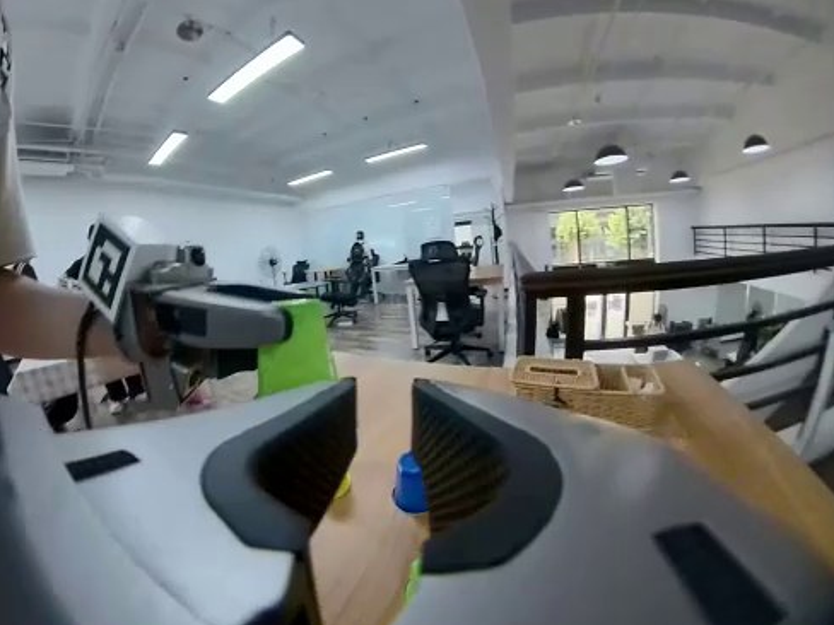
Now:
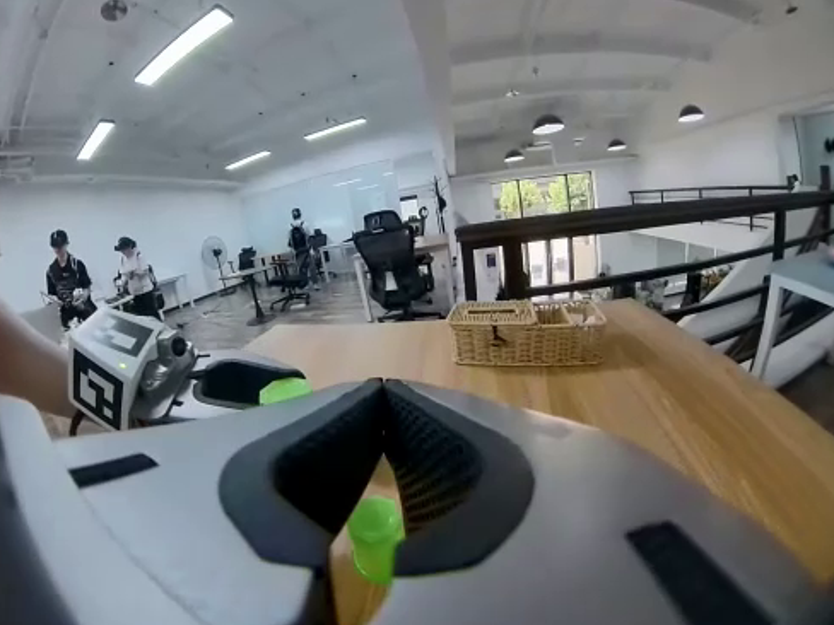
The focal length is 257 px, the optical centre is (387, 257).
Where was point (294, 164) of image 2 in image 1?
[355, 184]
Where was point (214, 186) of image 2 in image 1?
[277, 200]
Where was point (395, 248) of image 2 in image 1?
[449, 278]
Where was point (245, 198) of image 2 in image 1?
[305, 213]
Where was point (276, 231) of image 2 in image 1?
[332, 248]
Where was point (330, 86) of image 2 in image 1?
[392, 111]
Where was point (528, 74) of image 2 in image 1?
[591, 101]
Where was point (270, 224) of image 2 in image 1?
[328, 240]
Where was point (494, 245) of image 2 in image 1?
[557, 295]
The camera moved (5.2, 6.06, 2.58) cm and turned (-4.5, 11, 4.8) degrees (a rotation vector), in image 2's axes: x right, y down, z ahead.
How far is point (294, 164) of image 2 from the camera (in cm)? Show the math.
In image 1: (355, 184)
Lens distortion: small
Corrected for the turn = (355, 184) rotated by (4.5, -11, -4.8) degrees = (294, 163)
Disparity in y = 163 - 164 = -1 px, too small to triangulate
Depth by eye ≈ 577.3 cm
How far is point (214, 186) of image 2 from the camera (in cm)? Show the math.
In image 1: (277, 200)
Lens distortion: too large to triangulate
Depth by eye ≈ 561.3 cm
